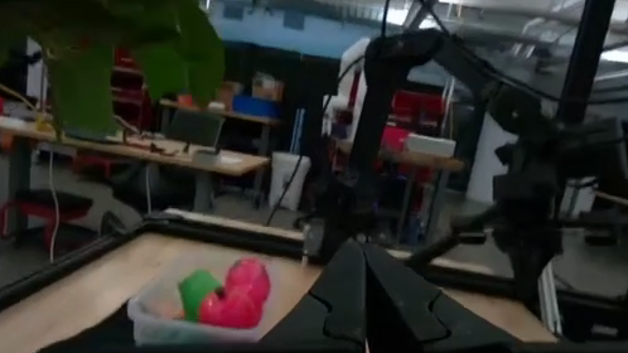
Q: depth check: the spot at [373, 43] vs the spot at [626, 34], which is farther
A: It would be the spot at [626, 34].
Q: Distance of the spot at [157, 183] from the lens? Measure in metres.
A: The depth is 2.63 metres.
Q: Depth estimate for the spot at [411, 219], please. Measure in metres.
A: Around 3.55 metres.
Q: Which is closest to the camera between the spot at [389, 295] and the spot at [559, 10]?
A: The spot at [389, 295] is the nearer one.
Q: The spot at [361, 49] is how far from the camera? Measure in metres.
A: Around 2.49 metres.
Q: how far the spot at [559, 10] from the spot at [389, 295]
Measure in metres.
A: About 4.91 metres apart.
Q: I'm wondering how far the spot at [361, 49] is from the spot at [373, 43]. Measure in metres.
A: The distance is about 1.89 metres.
